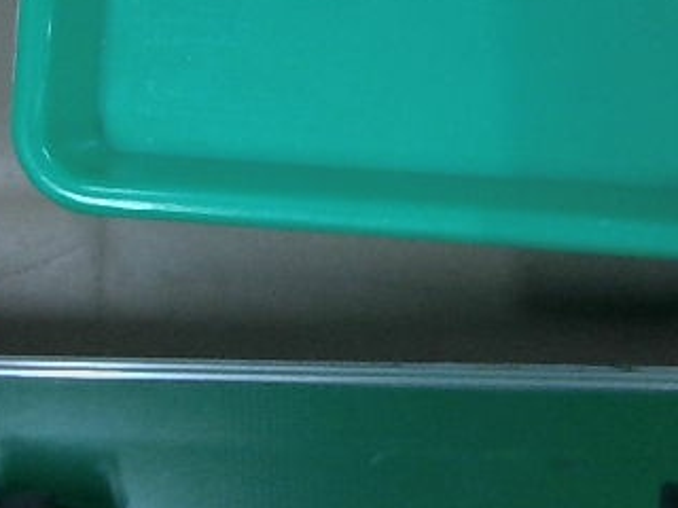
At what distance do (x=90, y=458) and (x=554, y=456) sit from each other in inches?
4.73

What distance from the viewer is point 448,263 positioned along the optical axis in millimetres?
323

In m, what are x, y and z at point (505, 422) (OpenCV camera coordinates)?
(0.042, 0.042, 0.258)

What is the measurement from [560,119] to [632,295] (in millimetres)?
60

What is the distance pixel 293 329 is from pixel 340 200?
0.052 meters

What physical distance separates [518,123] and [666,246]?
0.194 ft

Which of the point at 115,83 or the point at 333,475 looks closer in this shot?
the point at 333,475

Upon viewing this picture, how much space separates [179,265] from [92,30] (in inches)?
3.29

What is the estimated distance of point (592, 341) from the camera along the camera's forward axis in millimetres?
322

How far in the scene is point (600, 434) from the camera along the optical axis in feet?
0.843

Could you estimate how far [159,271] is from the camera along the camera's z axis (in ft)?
1.082

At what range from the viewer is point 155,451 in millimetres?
264

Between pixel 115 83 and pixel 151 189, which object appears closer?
pixel 151 189

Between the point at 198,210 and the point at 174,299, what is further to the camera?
the point at 174,299

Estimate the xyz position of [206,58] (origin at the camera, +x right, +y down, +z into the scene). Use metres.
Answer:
(-0.044, -0.065, 0.322)

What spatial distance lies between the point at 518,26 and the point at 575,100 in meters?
0.030

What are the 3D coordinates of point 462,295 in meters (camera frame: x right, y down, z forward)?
(0.040, 0.013, 0.324)

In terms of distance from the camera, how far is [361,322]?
0.327 meters

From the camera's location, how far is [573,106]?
315 millimetres

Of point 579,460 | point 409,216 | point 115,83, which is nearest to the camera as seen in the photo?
point 579,460

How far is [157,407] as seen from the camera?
0.863 ft

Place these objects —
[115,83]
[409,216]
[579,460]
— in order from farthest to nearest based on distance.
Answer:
[115,83]
[409,216]
[579,460]

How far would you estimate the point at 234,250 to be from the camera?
328 millimetres
